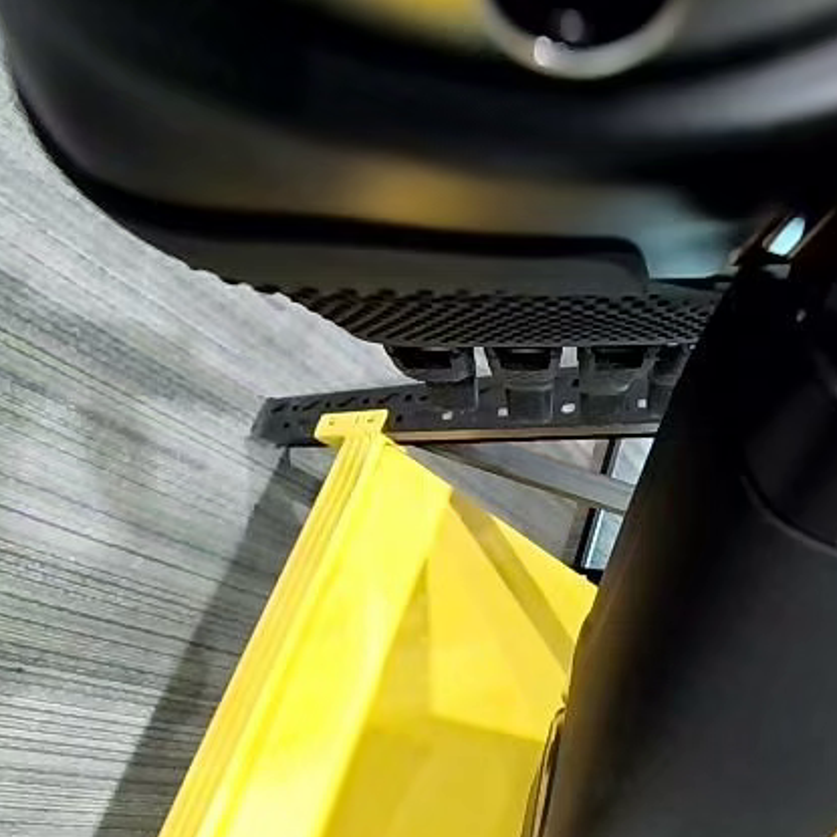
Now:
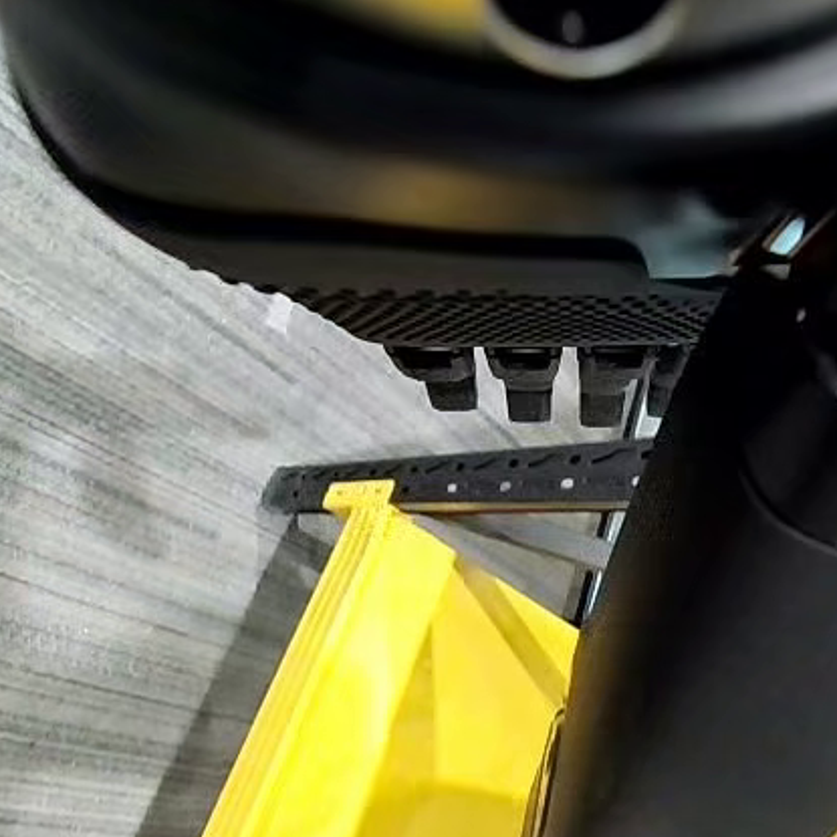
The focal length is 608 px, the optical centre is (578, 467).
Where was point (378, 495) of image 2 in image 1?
[370, 425]
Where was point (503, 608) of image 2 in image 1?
[500, 546]
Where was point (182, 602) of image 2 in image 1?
[171, 533]
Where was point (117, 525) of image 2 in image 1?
[101, 452]
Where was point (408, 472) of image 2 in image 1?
[402, 401]
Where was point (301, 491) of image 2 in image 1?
[292, 423]
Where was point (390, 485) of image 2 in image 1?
[383, 414]
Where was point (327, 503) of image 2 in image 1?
[319, 433]
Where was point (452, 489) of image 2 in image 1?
[448, 416]
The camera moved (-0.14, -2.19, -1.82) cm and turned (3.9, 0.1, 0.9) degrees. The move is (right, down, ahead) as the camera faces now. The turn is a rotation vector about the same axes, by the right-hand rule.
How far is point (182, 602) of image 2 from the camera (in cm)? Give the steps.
In image 1: (171, 533)
Lens distortion: small
Without the rotation = (171, 533) rotated by (-3.9, -0.1, -0.9) degrees = (167, 582)
Disparity in y = 582 - 602 = -20 px
Pixels from centre = 582 - 467 = 115 px
Depth = (focal length · move down - pixels from centre · move ahead) / disparity = (608 · (-2.19) - 115 · (-1.82)) / (-20) = (-1331.52 - (-209.3)) / (-20) = -1122.22 / (-20) = 56.1 cm
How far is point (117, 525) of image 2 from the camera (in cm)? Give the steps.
In image 1: (101, 452)
Lens distortion: small
Without the rotation = (101, 452) rotated by (-3.9, -0.1, -0.9) degrees = (99, 501)
Disparity in y = 501 - 525 = -24 px
Pixels from centre = 501 - 467 = 34 px
Depth = (focal length · move down - pixels from centre · move ahead) / disparity = (608 · (-2.19) - 34 · (-1.82)) / (-24) = (-1331.52 - (-61.88)) / (-24) = -1269.64 / (-24) = 52.9 cm
